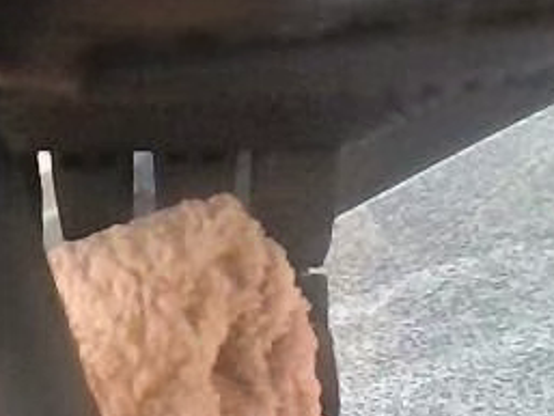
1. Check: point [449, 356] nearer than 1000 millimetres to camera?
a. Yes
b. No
a.
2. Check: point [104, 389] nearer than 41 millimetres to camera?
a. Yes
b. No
b.
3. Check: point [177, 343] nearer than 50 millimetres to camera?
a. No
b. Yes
a.
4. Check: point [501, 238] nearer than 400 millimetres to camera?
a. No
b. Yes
a.
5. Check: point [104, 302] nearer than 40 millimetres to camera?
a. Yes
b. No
b.
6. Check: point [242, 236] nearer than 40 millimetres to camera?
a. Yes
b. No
b.
